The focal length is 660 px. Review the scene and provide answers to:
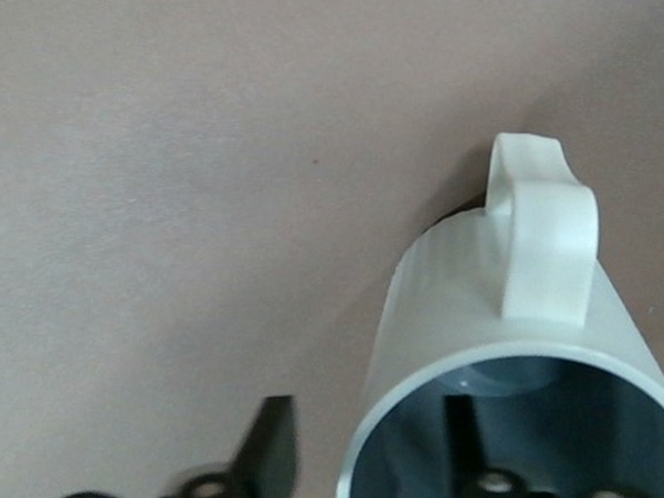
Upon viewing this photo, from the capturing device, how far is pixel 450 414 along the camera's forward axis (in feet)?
0.486

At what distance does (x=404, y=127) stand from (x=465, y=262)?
2.66 inches

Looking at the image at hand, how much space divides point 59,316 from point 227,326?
0.065 meters

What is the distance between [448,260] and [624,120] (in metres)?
0.084

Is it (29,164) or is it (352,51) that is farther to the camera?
(29,164)

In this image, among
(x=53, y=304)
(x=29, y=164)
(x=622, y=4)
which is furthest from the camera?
(x=53, y=304)

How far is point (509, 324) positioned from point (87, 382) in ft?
0.656

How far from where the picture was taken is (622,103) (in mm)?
201

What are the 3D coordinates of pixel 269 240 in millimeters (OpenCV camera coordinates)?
(-22, -3, 240)

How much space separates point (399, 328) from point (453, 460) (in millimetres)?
36

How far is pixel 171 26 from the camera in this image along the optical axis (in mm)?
216

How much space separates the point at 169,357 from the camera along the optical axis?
10.46 inches

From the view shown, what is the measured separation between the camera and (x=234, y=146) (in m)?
0.229

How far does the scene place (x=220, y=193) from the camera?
9.29 inches

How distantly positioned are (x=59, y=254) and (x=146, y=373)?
57mm

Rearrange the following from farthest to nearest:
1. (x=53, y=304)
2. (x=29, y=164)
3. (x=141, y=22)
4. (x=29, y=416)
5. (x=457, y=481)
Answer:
(x=29, y=416), (x=53, y=304), (x=29, y=164), (x=141, y=22), (x=457, y=481)

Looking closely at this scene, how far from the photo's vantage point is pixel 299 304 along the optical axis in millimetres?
247

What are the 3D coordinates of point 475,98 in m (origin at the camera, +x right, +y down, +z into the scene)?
(0.047, -0.050, 0.209)

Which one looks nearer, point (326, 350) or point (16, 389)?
point (326, 350)

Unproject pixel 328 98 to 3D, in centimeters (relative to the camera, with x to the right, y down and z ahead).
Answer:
(-0.1, -5.0, 21.7)

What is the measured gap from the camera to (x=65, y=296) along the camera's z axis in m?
0.263

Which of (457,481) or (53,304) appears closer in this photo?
(457,481)

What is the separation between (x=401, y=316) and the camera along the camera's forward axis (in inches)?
6.54
